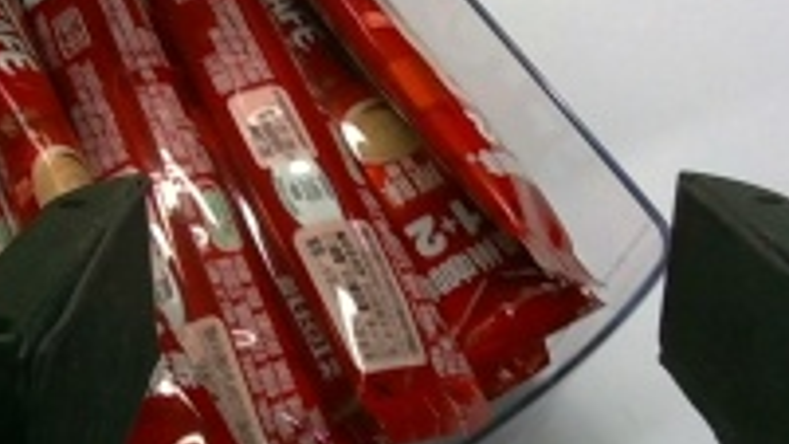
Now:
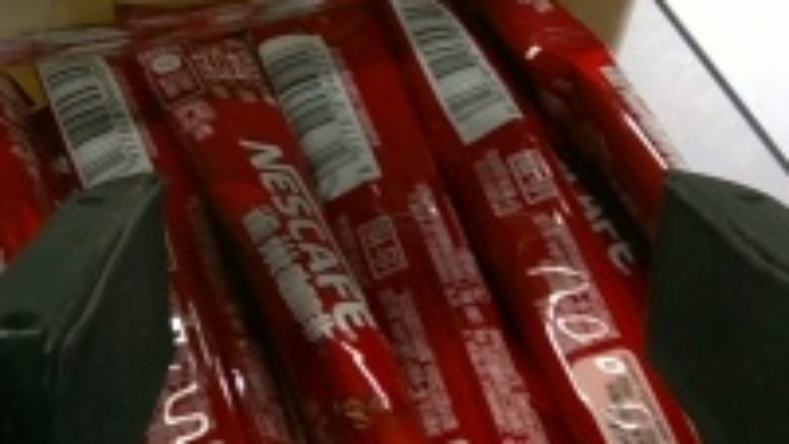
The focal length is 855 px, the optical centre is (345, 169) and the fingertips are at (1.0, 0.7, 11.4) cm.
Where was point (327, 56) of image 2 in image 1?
out of view
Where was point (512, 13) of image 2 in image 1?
out of view
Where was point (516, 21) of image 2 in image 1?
out of view
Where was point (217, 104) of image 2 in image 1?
out of view
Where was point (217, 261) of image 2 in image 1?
out of view
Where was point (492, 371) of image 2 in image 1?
[161, 114]
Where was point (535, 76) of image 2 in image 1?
out of view
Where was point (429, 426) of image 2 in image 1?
[106, 163]
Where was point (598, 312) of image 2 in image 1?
[255, 61]
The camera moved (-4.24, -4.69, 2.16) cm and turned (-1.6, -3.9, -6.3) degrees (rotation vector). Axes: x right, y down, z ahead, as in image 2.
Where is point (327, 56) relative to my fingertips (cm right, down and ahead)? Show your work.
In image 1: out of view, so can't triangulate
Depth ≈ 15.6 cm
Right of the camera = (x - centre x) · depth / focal length = (327 - 345) · 15.6 / 855 = -0.3 cm
Down from the camera = (y - centre y) · depth / focal length = (56 - 169) · 15.6 / 855 = -2.1 cm
Offset = (right, down, depth) - fingertips = (-0.3, -2.1, 15.6) - (1.0, 0.7, 11.4) = (-1.3, -2.8, 4.2) cm
Between the fingers? no
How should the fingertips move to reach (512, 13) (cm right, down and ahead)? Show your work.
In image 1: out of view, so can't triangulate
Depth ≈ 15.6 cm
Right of the camera = (x - centre x) · depth / focal length = (512 - 345) · 15.6 / 855 = 3.0 cm
Down from the camera = (y - centre y) · depth / focal length = (13 - 169) · 15.6 / 855 = -2.8 cm
Offset = (right, down, depth) - fingertips = (3.0, -2.8, 15.6) - (1.0, 0.7, 11.4) = (2.0, -3.5, 4.2) cm
Between the fingers? no
